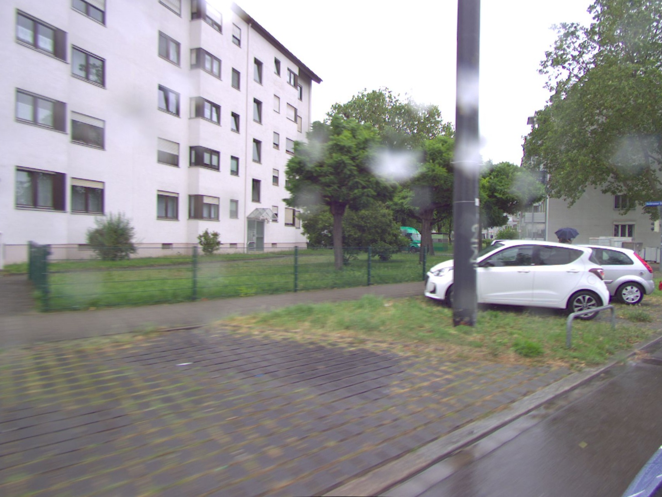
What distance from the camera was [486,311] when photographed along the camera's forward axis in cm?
771

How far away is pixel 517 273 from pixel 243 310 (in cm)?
545

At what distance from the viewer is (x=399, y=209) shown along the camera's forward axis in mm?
28540

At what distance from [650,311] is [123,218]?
20.8 metres

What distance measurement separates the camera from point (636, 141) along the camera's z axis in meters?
31.0

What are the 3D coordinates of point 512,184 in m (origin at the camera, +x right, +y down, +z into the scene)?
(7.75, -2.60, 17.23)

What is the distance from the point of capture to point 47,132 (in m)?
16.2

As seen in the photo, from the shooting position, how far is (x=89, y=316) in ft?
22.4

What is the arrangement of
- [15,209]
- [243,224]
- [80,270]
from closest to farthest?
[80,270] → [15,209] → [243,224]

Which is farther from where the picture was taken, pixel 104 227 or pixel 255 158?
pixel 255 158

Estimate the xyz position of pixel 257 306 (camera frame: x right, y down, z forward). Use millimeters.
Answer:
(-1417, 1069, 7962)

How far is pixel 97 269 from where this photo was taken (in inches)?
592

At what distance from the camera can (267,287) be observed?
9.95 meters

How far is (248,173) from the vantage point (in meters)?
28.5

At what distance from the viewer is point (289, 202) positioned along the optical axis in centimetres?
1363

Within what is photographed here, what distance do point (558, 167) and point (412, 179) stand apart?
91.5 ft

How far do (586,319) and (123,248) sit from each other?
16.7 meters

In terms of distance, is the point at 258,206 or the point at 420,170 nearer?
the point at 420,170

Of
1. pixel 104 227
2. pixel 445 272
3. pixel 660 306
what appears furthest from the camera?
pixel 104 227

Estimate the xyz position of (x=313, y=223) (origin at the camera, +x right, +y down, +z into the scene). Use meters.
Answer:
(-0.71, -0.99, 16.90)

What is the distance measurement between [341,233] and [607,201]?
36.1 meters

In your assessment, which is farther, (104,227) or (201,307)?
(104,227)

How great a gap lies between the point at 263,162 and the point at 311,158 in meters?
19.1
